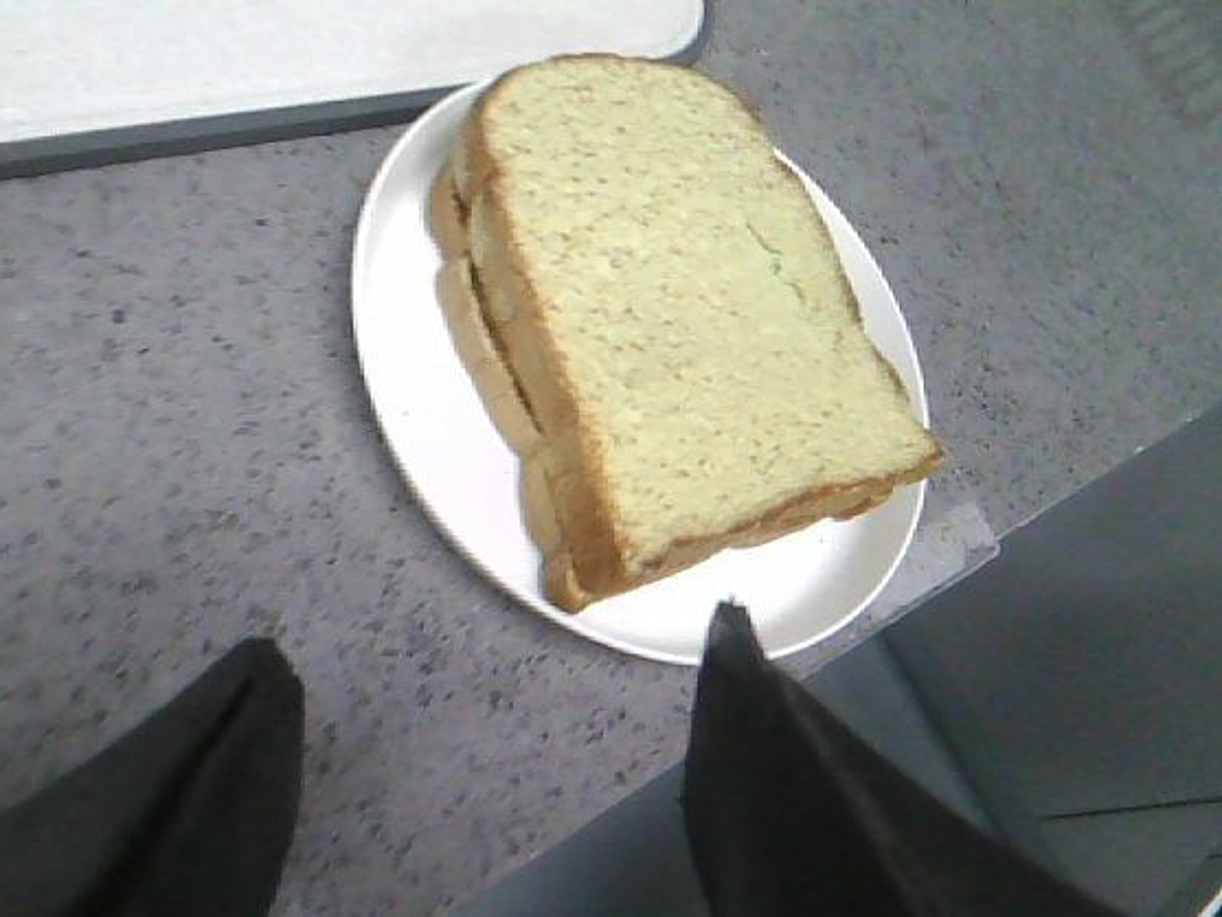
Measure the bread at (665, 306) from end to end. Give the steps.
Real size ≈ 14.4 cm
Opposite edges: (576, 57), (750, 542)
Apparent size = √((750 - 576)² + (542 - 57)²) = 515 px
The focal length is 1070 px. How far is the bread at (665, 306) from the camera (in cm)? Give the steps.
Depth = focal length · real size / apparent size = 1070 · 14.4 / 515 = 29.9 cm
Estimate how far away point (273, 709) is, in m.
0.11
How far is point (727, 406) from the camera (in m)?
0.28
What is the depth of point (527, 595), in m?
0.26
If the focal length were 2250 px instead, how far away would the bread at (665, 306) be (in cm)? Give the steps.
Depth = focal length · real size / apparent size = 2250 · 14.4 / 515 = 62.9 cm
